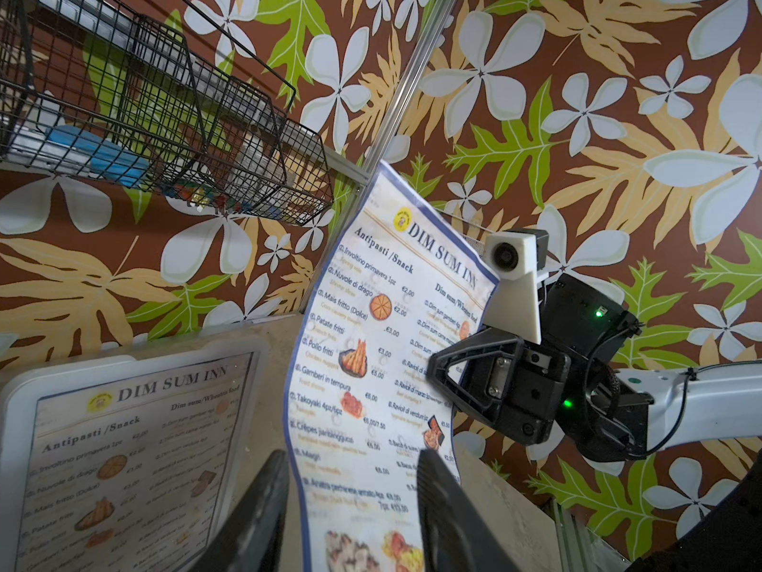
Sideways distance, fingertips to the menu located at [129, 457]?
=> Estimate: 15.3 cm to the left.
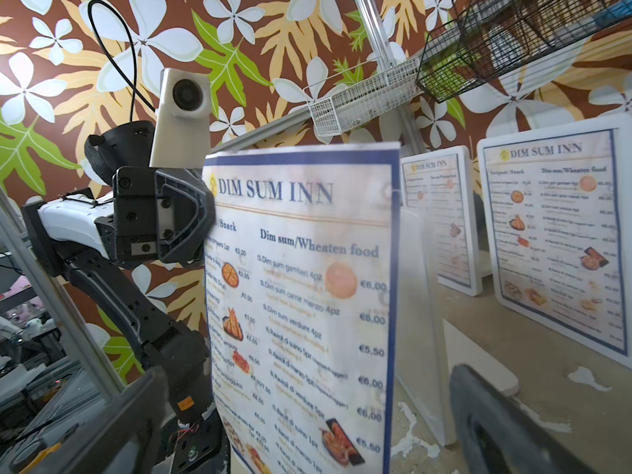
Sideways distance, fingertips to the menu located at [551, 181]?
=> Estimate: 25.5 cm to the right.
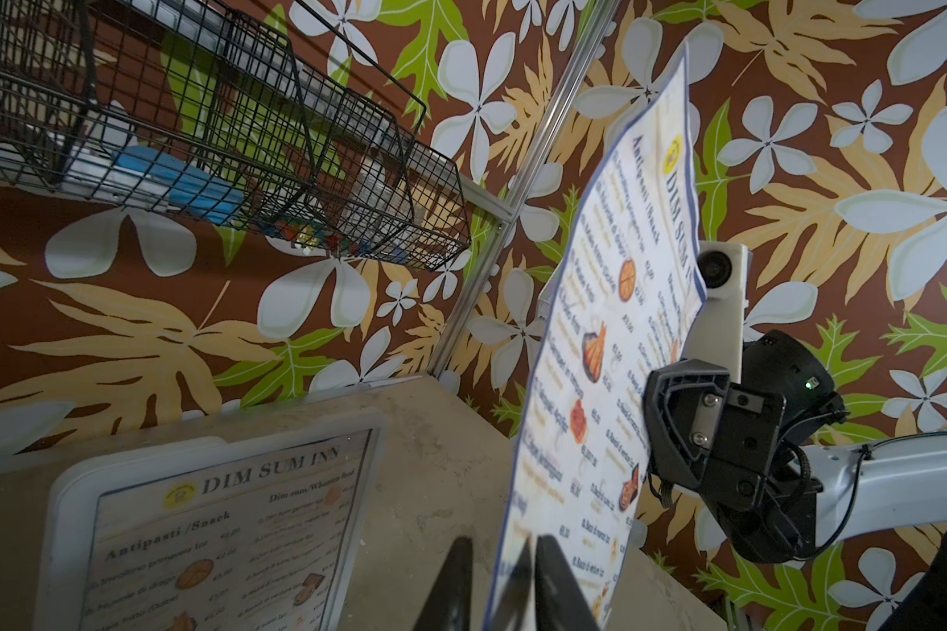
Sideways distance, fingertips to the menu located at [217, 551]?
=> Estimate: 15.7 cm to the left.
